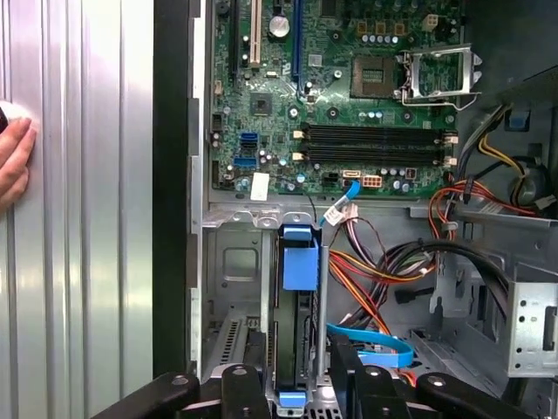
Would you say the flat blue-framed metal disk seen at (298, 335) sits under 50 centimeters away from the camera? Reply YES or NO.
YES
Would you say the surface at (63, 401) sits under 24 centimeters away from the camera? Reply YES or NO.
NO
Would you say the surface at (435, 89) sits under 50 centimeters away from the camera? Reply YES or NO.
YES
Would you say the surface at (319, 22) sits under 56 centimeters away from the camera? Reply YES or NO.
YES
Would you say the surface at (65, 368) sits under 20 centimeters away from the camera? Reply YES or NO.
NO
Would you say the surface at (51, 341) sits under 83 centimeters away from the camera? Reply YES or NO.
YES
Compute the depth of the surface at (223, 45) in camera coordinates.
The camera is 33.4 centimeters from the surface at (223, 45).
